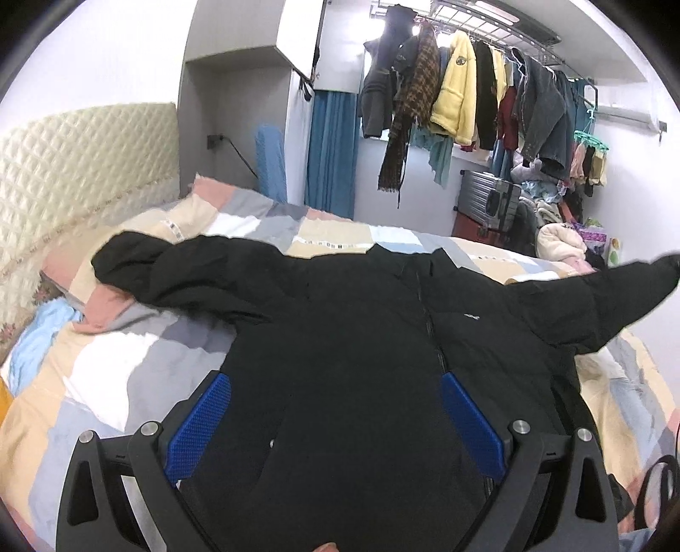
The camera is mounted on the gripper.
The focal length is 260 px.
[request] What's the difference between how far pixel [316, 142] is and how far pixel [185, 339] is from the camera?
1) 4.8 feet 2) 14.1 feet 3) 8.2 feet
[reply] 1)
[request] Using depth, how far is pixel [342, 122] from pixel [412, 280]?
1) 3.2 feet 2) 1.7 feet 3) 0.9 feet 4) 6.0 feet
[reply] 4)
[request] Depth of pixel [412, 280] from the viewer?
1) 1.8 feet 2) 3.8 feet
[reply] 1)
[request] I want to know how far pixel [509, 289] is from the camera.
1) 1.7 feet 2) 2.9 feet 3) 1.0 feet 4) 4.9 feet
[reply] 1)
